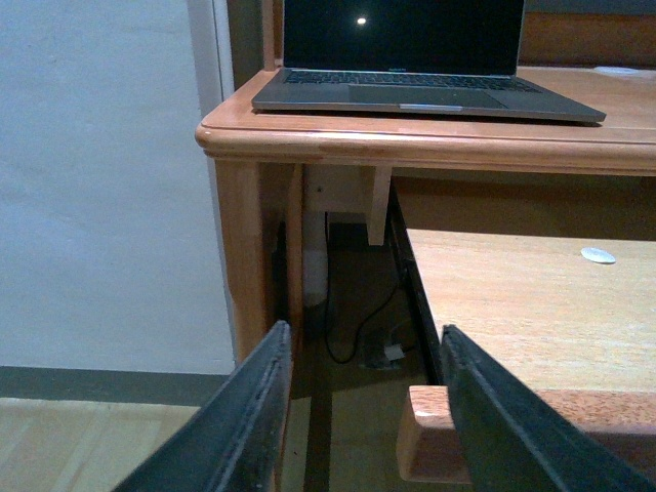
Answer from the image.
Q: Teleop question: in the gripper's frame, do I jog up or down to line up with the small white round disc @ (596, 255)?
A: down
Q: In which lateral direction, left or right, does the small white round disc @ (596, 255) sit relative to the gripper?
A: right
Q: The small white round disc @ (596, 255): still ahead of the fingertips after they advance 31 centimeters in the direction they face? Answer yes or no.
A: no
